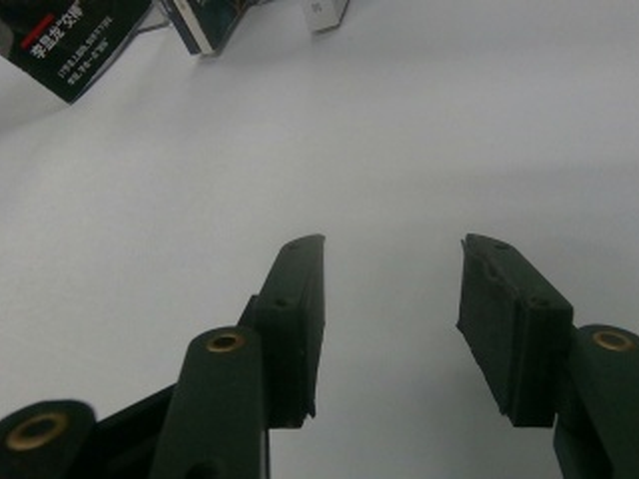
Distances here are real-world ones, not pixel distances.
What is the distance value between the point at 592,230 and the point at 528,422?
0.079m

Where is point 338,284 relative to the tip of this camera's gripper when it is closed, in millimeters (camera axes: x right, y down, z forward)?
(-11, 9, 40)

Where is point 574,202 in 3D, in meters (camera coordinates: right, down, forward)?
(0.082, -0.012, 0.132)

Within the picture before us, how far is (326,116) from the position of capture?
0.196 meters

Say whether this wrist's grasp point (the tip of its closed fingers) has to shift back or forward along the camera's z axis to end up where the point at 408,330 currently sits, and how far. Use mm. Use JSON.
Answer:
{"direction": "forward", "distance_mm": 22}

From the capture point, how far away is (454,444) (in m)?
0.112

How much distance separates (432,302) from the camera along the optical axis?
0.442 ft

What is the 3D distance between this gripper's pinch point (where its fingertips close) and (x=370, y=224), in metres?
0.050

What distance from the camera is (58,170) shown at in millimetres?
266

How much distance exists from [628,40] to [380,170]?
106 mm

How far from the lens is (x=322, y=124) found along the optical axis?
19.4 centimetres

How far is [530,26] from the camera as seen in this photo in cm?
17.9

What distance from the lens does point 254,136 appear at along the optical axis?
208 mm

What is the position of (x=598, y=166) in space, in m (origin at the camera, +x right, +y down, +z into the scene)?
(0.092, -0.024, 0.135)

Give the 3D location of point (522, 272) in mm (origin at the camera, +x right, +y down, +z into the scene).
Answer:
(38, 6, 79)

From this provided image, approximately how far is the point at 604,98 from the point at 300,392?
0.149 metres

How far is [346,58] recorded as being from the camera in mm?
213

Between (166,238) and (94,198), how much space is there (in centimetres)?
6.6

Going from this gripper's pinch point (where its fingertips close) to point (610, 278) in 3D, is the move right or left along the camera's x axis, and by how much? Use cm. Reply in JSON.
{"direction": "right", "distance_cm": 6.5}

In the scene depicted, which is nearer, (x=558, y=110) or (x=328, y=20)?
(x=558, y=110)

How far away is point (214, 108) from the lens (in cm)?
23.3

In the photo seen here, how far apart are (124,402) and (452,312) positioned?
0.395ft

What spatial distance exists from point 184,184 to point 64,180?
9.3 centimetres

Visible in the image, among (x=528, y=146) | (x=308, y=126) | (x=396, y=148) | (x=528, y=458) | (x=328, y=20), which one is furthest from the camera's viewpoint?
(x=328, y=20)

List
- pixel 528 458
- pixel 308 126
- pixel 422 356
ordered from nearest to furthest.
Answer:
pixel 528 458
pixel 422 356
pixel 308 126

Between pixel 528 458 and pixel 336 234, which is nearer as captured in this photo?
pixel 528 458

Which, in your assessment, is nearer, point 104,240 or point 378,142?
point 378,142
